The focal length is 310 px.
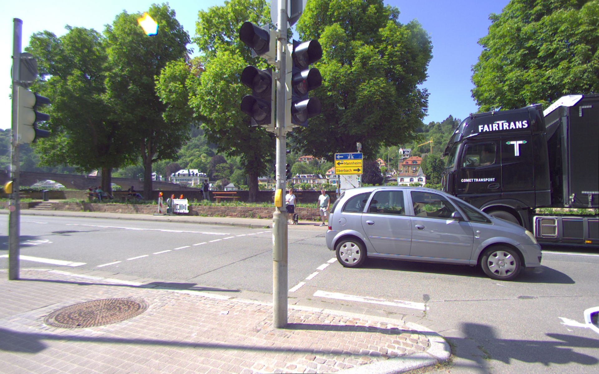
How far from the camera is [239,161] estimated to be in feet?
80.3

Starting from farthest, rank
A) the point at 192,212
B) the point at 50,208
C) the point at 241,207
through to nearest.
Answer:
the point at 50,208 → the point at 192,212 → the point at 241,207

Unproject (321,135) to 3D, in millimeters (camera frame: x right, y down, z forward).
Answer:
(1409, -3665, 21623)

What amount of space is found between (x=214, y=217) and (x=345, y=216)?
41.0ft

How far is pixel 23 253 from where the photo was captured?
7.31 metres

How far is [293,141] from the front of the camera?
2239 cm

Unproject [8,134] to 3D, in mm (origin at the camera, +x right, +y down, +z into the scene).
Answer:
(-4779, -862, 5014)

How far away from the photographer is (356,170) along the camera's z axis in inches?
641

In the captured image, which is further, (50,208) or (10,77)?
(50,208)

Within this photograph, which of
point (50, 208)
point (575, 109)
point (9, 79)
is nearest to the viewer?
point (9, 79)

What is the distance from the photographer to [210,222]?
1557cm

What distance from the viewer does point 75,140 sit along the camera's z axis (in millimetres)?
27636

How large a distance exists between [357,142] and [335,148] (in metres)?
2.13

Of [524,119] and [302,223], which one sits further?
[524,119]

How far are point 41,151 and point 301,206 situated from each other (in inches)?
1348

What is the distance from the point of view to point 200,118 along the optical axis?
78.5 feet

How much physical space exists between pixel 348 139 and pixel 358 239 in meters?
17.2

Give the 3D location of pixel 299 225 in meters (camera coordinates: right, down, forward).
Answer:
(-0.06, 0.74, 6.53)

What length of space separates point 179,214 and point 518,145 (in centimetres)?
1732

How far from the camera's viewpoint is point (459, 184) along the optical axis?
919 centimetres

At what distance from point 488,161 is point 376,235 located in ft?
17.6

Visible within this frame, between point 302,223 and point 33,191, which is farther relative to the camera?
point 33,191

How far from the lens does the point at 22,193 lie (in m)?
33.1
